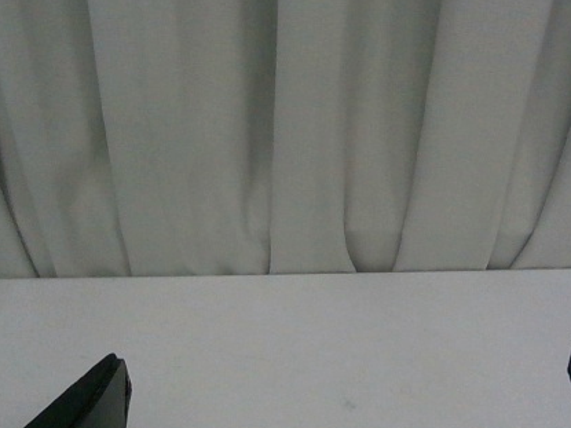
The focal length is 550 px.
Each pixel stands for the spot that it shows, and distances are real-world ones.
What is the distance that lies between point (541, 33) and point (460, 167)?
122mm

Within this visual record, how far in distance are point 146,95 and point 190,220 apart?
0.433ft

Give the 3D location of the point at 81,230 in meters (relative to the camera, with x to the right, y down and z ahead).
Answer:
(-0.199, 0.016, 0.532)

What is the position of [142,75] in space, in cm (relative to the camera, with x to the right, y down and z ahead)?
(-11.1, -10.7, 42.7)

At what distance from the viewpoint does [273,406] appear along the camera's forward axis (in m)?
0.421

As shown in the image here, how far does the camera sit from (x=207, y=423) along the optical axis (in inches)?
16.07

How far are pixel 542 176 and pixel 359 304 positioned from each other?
208 millimetres

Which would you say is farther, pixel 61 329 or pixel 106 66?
pixel 61 329

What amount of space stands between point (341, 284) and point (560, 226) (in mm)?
221

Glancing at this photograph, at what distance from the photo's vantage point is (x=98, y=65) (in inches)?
16.62

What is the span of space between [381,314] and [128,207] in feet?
0.845

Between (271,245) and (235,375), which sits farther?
(271,245)

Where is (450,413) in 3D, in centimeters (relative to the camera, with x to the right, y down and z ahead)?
(12.7, 15.4, 41.6)

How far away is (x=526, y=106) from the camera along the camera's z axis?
45.9cm

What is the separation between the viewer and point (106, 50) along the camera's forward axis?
417 mm

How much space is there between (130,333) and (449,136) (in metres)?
0.331

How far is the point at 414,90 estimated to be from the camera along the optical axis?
465mm

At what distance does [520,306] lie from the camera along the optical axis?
1.726ft

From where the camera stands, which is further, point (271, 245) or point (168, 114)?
point (271, 245)

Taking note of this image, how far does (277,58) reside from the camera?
419mm

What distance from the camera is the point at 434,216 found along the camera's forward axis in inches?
20.41
